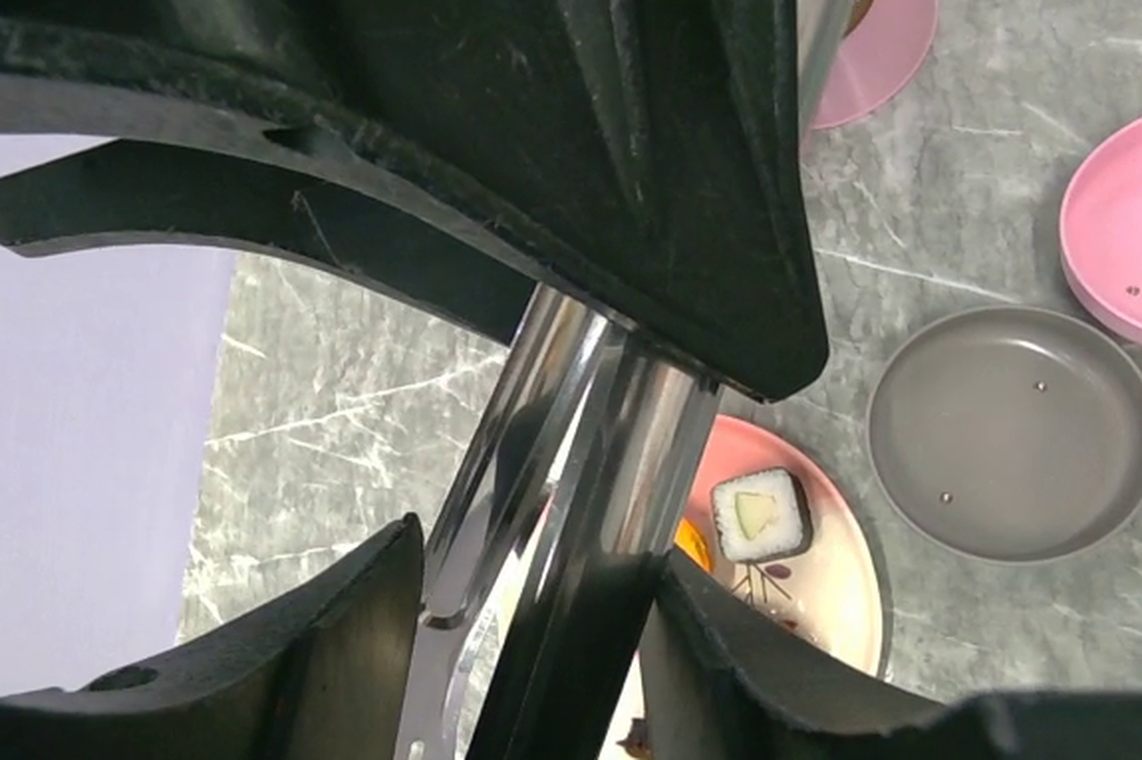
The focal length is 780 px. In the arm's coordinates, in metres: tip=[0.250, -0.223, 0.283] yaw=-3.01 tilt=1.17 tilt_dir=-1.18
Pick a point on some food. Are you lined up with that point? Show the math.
Food: at (761, 508)
Going straight down, the gripper lands at: (526, 541)
Error right in the picture ~ -0.027 m (measured parallel to the ground, though from here the point appears right of the landing spot)
Error up in the picture ~ 0.037 m
Picture right, in the arm's axes = (cos(yaw), sin(yaw)) = (cos(-3.01), sin(-3.01)) = (-0.991, -0.131)
Picture up, in the arm's axes = (-sin(yaw), cos(yaw)) = (0.131, -0.991)
Move = error right * picture right + error up * picture up = -0.027 * (-0.991, -0.131) + 0.037 * (0.131, -0.991) = (0.032, -0.033) m
Target = tip + move = (0.250, -0.223) + (0.032, -0.033) = (0.282, -0.256) m
Length of the move = sqrt(0.032**2 + (-0.033)**2) = 0.046 m
Lined up (within 0.02 m)? 0.046 >= 0.02, so no
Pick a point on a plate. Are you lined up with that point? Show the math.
Plate: at (1017, 433)
Going straight down, the gripper lands at: (526, 541)
Error right in the picture ~ 0.081 m
Error up in the picture ~ 0.066 m
Picture right, in the arm's axes = (cos(yaw), sin(yaw)) = (cos(-3.01), sin(-3.01)) = (-0.991, -0.131)
Picture up, in the arm's axes = (-sin(yaw), cos(yaw)) = (0.131, -0.991)
Move = error right * picture right + error up * picture up = 0.081 * (-0.991, -0.131) + 0.066 * (0.131, -0.991) = (-0.072, -0.076) m
Target = tip + move = (0.250, -0.223) + (-0.072, -0.076) = (0.178, -0.299) m
Length of the move = sqrt((-0.072)**2 + (-0.076)**2) = 0.105 m
Lined up (within 0.02 m)? 0.105 >= 0.02, so no
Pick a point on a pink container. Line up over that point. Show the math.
Pink container: at (1127, 221)
Going straight down, the gripper lands at: (526, 541)
Error right in the picture ~ 0.131 m
Error up in the picture ~ 0.152 m
Picture right, in the arm's axes = (cos(yaw), sin(yaw)) = (cos(-3.01), sin(-3.01)) = (-0.991, -0.131)
Picture up, in the arm's axes = (-sin(yaw), cos(yaw)) = (0.131, -0.991)
Move = error right * picture right + error up * picture up = 0.131 * (-0.991, -0.131) + 0.152 * (0.131, -0.991) = (-0.110, -0.168) m
Target = tip + move = (0.250, -0.223) + (-0.110, -0.168) = (0.140, -0.391) m
Length of the move = sqrt((-0.110)**2 + (-0.168)**2) = 0.201 m
Lined up before the move (within 0.02 m)? 0.201 >= 0.02, so no
